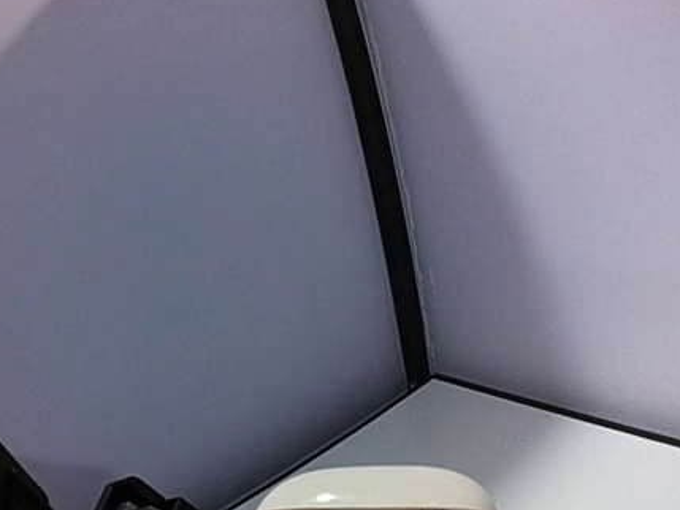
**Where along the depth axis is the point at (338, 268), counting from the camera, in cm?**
Approximately 76.1 cm.

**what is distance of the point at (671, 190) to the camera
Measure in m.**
Approximately 0.496 m.

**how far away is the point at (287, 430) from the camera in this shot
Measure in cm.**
Approximately 72.0 cm.

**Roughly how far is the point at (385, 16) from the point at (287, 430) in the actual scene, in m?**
Approximately 0.586 m.

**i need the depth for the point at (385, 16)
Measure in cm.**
Approximately 70.1 cm.

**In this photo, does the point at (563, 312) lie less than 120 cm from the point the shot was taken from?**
Yes.

